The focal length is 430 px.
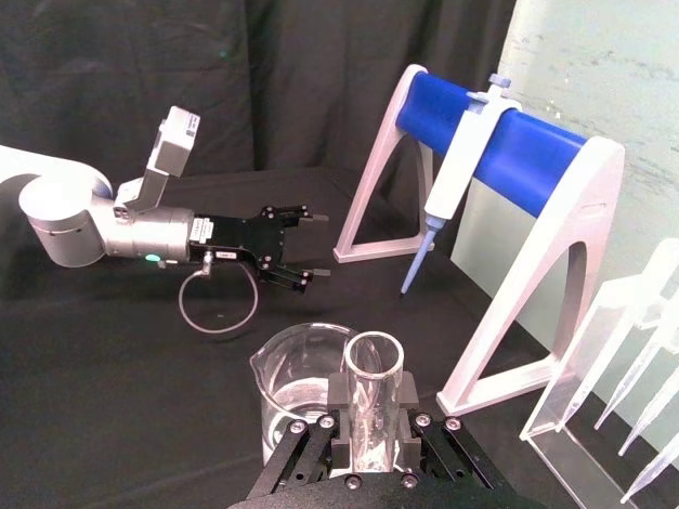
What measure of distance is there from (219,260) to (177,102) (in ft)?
1.422

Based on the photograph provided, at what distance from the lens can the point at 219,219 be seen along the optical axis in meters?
0.458

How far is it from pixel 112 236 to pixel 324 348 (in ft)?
0.772

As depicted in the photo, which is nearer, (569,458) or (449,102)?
(569,458)

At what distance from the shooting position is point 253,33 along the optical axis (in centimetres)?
73.2

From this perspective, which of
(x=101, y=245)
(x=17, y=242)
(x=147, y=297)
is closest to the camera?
(x=101, y=245)

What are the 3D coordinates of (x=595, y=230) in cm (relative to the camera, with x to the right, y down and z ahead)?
(20.6, -2.0, 34.2)

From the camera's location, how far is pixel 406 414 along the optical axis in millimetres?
143

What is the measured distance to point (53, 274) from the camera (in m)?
0.541

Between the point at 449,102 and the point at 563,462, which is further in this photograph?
the point at 449,102

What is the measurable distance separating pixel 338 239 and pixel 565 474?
425 mm

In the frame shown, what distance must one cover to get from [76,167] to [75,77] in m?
0.360

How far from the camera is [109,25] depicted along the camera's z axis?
0.656 meters

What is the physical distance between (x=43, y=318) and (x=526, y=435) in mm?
529

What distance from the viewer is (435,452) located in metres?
0.128

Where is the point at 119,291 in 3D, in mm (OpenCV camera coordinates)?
(-273, 47, 526)

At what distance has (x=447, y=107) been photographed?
1.484 feet

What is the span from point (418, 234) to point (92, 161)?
1.947 feet

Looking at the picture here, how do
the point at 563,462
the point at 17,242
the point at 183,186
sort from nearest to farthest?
the point at 563,462, the point at 17,242, the point at 183,186

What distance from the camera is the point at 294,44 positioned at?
76.4 cm

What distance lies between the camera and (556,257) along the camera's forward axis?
0.342 m

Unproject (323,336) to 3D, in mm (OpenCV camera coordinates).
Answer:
(-13, 67, 349)
